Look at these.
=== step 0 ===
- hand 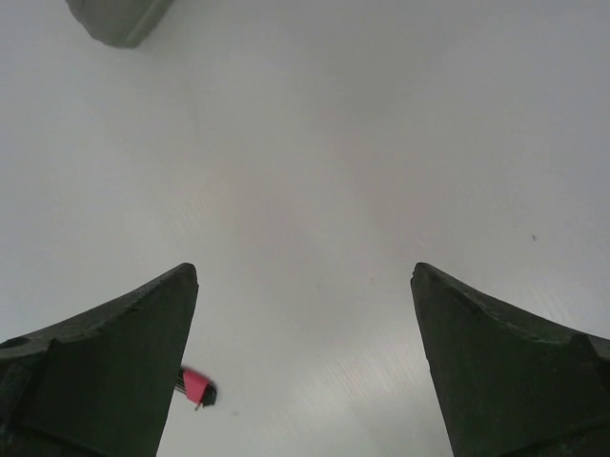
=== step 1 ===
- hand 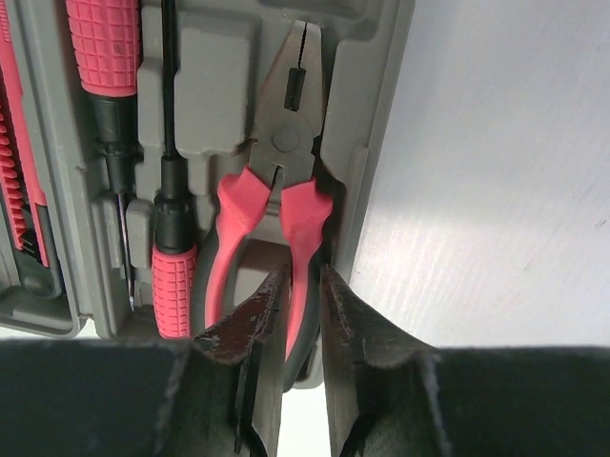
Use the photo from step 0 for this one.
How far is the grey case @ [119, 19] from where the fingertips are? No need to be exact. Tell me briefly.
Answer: The grey case @ [119, 19] is 0.28m away.
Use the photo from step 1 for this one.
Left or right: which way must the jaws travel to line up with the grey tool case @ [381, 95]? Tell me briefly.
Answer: From what I can see, right.
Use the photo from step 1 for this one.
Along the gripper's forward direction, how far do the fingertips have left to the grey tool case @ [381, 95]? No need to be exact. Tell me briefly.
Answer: Estimated 0.03m.
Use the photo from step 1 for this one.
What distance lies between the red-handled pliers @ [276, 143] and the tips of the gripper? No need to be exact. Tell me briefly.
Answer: About 0.05m from the red-handled pliers @ [276, 143].
